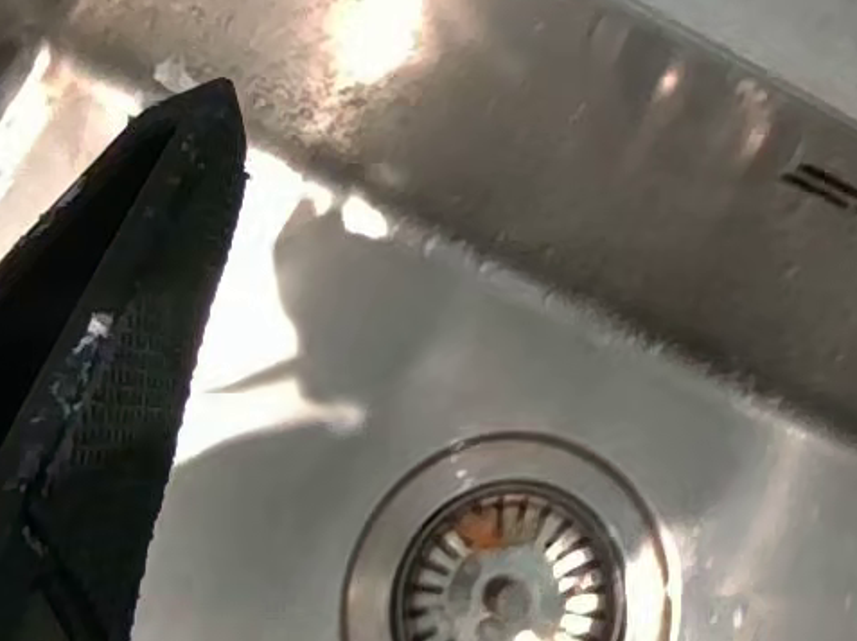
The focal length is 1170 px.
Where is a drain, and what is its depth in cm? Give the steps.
Pixel: (511, 604)
Endpoints: (344, 608), (671, 608)
Size in the image = 671 − 344 = 327 px
True size ≈ 12.2 cm
Distance from the camera = focal length × true size ÷ size in the image = 1170 × 12.2 ÷ 327 = 43.7 cm
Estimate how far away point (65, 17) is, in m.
0.37
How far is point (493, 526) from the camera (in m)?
0.43
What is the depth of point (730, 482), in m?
0.46
